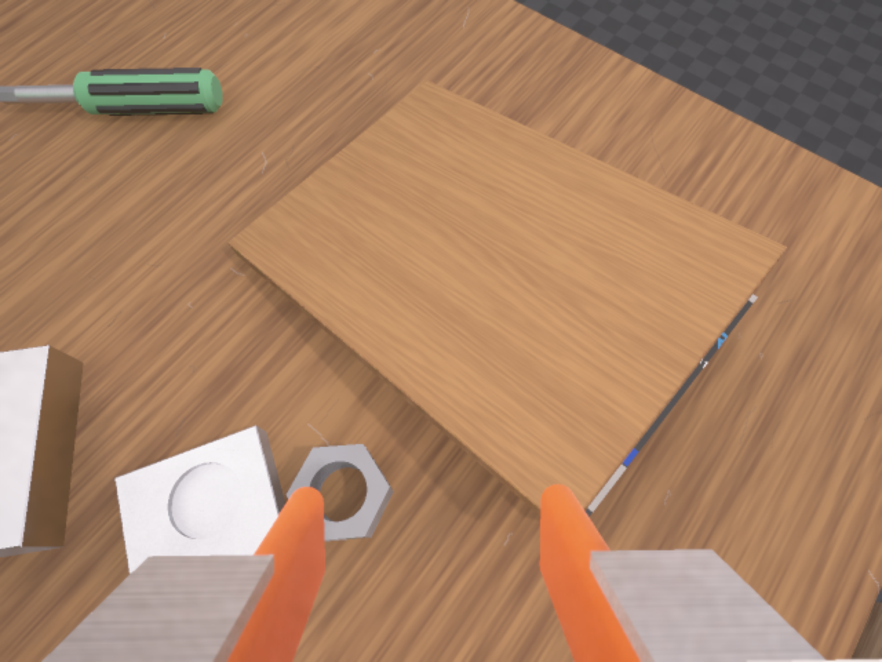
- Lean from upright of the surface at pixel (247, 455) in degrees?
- 90°
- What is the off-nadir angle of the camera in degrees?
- 22°
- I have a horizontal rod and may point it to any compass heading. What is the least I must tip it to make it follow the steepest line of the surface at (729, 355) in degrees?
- 0°
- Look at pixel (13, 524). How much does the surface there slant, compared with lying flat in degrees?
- 0°
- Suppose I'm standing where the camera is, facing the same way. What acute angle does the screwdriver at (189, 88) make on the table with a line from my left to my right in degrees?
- 1°
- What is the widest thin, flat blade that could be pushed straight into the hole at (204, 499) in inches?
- 1 inch
